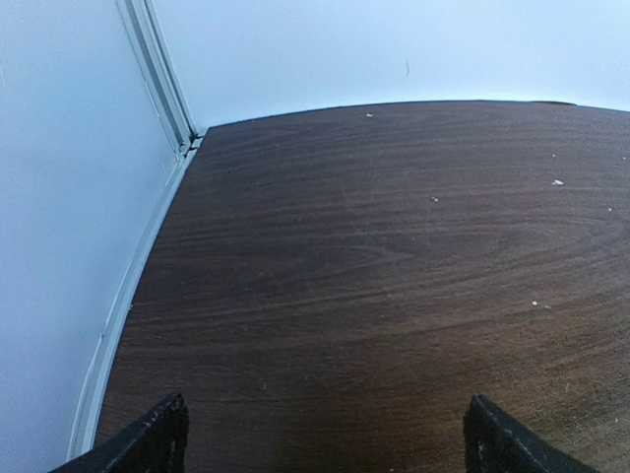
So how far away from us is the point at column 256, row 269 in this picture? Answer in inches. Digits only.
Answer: 8.8
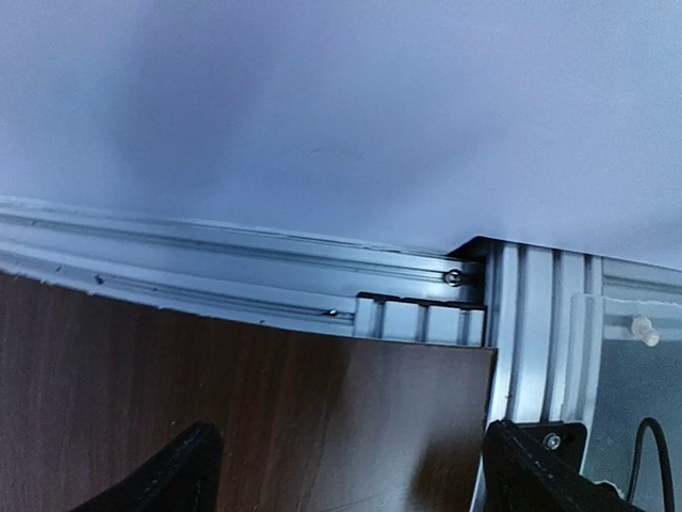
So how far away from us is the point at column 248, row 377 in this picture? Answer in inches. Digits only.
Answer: 8.0
